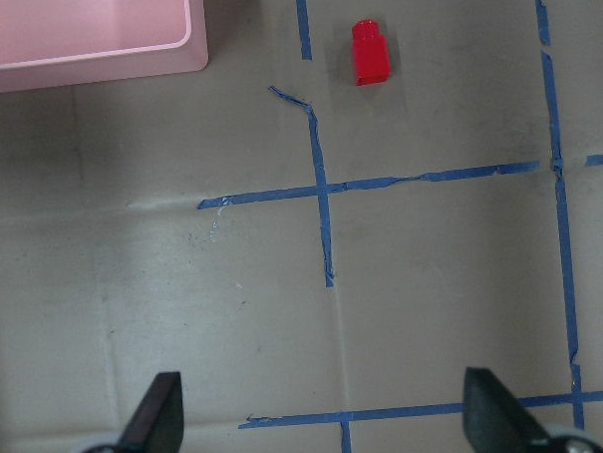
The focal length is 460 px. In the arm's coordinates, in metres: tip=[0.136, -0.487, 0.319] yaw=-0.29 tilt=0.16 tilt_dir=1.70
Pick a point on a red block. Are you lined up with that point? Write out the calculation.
Red block: at (371, 54)
Spot straight below the gripper: (319, 279)
Offset right in the picture ~ 0.054 m
Offset up in the picture ~ 0.218 m
Picture right, in the arm's axes = (cos(yaw), sin(yaw)) = (cos(-0.29), sin(-0.29)) = (0.958, -0.286)
Picture up, in the arm's axes = (-sin(yaw), cos(yaw)) = (0.286, 0.958)
Move = offset right * picture right + offset up * picture up = 0.054 * (0.958, -0.286) + 0.218 * (0.286, 0.958) = (0.114, 0.193) m
New position = tip + move = (0.136, -0.487) + (0.114, 0.193) = (0.250, -0.294) m
Length of the move = sqrt(0.114**2 + 0.193**2) = 0.224 m
Lined up (within 0.02 m)? 0.224 >= 0.02, so no
